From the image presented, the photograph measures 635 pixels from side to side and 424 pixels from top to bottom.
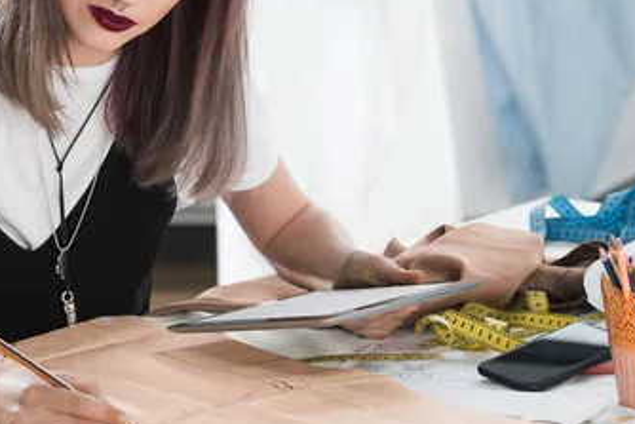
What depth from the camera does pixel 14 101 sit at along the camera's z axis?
1.61 metres

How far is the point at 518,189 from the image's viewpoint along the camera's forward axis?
3977mm

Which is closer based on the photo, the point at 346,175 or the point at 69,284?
the point at 69,284

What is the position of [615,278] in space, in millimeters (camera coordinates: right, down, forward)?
(255, 57, 1278)

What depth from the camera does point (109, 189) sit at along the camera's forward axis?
1713 millimetres

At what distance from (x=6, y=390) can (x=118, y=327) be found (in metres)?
0.31

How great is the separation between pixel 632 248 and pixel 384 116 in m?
1.84

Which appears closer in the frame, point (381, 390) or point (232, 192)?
point (381, 390)

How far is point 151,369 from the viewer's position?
133cm

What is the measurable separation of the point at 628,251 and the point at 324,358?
33cm

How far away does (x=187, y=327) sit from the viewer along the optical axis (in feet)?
4.52

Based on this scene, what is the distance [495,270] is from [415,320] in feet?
0.34

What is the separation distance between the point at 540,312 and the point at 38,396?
625mm

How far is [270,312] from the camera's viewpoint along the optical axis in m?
1.39

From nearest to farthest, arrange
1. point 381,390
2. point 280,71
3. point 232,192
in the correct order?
point 381,390, point 232,192, point 280,71

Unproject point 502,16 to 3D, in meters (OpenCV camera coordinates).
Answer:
(0.48, -0.50, 3.77)

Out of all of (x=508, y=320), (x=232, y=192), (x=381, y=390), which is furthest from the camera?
(x=232, y=192)

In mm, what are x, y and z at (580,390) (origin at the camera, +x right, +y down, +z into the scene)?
(233, 158, 1322)

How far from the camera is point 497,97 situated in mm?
3862

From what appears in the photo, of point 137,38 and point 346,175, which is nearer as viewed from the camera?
point 137,38

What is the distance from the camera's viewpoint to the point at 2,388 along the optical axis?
116cm

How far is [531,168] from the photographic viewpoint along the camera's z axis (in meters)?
3.89

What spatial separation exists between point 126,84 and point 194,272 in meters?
2.42
